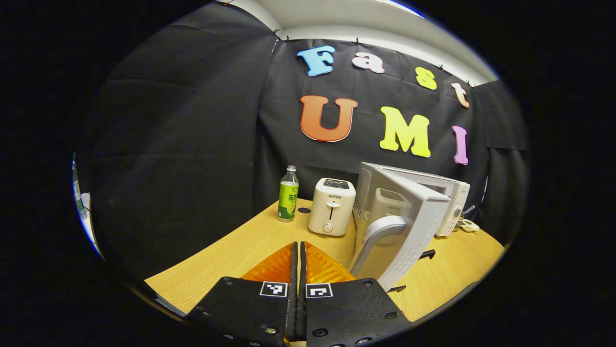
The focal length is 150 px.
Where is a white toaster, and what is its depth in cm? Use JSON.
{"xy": [334, 191], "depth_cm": 39.3}
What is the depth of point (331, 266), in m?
0.097
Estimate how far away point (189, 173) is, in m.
0.505
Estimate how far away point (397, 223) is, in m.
0.106
